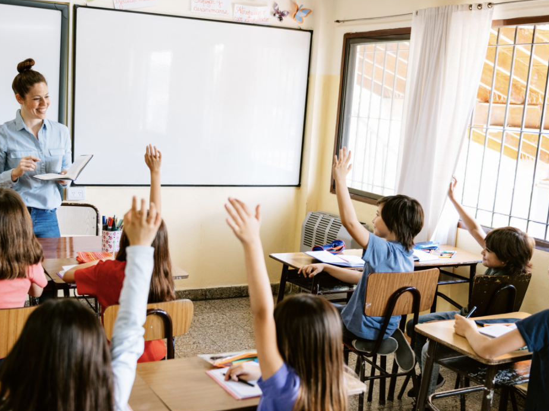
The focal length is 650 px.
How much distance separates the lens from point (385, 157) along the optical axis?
5.00 metres

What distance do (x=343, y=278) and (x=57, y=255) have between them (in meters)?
1.45

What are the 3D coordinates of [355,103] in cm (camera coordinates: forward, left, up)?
(524, -64, 81)

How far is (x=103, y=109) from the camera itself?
178 inches

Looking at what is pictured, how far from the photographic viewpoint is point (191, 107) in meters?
4.84

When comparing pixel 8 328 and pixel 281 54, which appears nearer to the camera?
pixel 8 328

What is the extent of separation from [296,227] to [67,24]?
2382mm

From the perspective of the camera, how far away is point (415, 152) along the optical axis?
4.34 m

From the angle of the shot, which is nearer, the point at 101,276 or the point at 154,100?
the point at 101,276

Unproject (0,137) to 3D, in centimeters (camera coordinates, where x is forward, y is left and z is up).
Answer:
(334, 141, 35)

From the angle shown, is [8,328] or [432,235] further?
[432,235]

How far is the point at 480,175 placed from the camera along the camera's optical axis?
14.0 feet

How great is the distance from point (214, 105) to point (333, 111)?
39.7 inches

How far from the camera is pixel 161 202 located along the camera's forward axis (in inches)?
196

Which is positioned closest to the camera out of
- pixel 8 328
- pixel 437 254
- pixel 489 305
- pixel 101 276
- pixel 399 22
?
pixel 8 328

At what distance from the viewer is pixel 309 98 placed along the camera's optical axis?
5.33 meters

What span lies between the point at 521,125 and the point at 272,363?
3070 mm

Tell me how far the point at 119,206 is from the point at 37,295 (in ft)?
7.11

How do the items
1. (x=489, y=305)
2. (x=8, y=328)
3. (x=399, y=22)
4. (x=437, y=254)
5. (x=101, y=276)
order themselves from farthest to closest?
(x=399, y=22) → (x=437, y=254) → (x=489, y=305) → (x=101, y=276) → (x=8, y=328)

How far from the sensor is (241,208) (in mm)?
1490

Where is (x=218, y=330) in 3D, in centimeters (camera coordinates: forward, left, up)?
(440, 38, -85)

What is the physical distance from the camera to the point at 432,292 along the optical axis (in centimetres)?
312

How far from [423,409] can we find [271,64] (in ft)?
10.7
